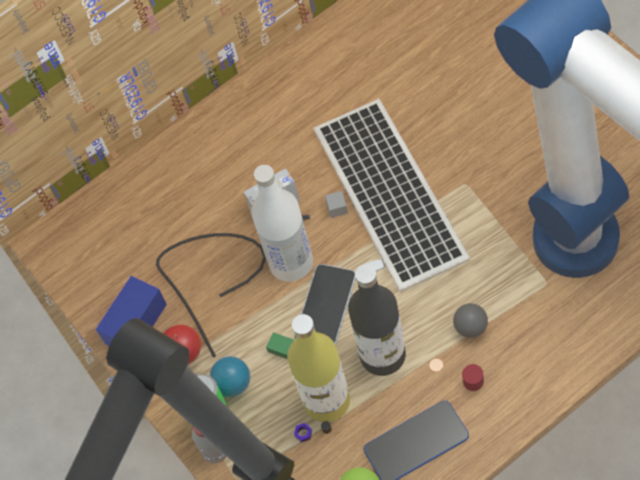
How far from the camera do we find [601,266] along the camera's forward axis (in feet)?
7.88

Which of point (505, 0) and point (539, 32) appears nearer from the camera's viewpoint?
point (539, 32)

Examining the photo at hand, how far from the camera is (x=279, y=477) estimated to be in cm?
211.2

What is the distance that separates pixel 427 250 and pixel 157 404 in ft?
1.69

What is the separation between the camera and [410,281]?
2439 millimetres

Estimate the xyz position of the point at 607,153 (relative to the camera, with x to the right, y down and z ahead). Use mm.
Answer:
(494, -149, 2522)

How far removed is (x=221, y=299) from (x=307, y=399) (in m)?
0.29

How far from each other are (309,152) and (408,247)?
269mm

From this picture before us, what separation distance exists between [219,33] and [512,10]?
0.54 meters

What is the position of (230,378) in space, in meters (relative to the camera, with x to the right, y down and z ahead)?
(-0.143, 0.221, 2.344)

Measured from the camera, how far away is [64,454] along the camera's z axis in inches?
134.00

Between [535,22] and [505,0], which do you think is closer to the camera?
[535,22]

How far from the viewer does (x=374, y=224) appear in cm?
249.3

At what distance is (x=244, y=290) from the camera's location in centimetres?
248.5

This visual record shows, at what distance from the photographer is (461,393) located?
2353mm

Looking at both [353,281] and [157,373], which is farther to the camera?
[353,281]

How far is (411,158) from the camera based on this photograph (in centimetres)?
254.7
